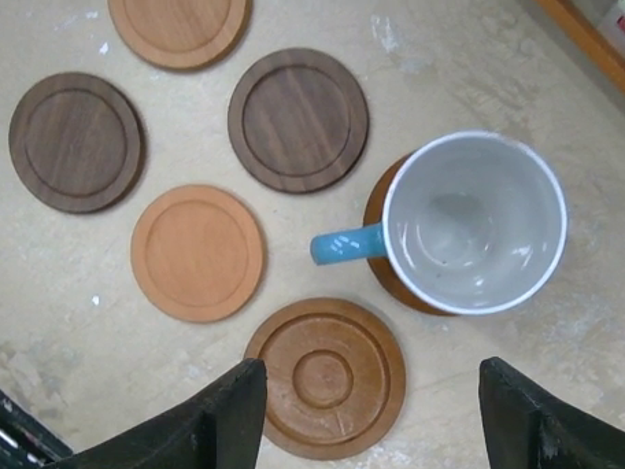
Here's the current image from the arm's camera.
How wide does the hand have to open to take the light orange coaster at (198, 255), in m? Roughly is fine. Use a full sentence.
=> The physical width of the light orange coaster at (198, 255) comes out to 0.09 m.
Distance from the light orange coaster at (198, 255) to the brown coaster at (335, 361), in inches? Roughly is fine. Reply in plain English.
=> Straight-line distance, the brown coaster at (335, 361) to the light orange coaster at (198, 255): 4 in.
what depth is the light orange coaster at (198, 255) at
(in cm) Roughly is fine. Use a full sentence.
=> Relative to the camera, the light orange coaster at (198, 255) sits at a depth of 35 cm.
